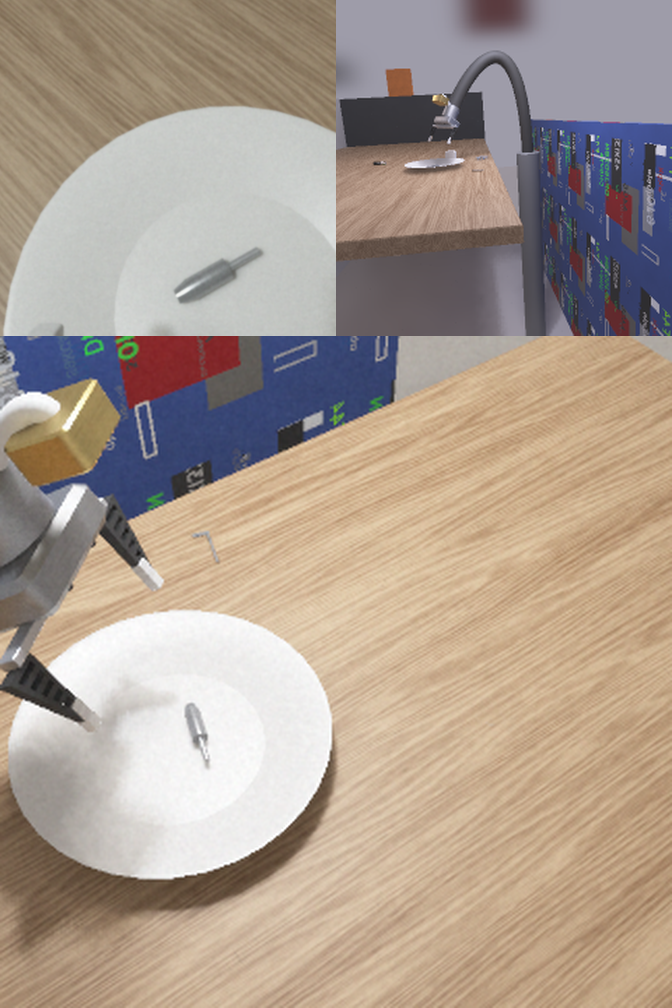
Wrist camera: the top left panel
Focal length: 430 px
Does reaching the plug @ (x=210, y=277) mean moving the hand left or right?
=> left
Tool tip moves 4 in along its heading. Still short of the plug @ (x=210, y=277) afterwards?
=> no
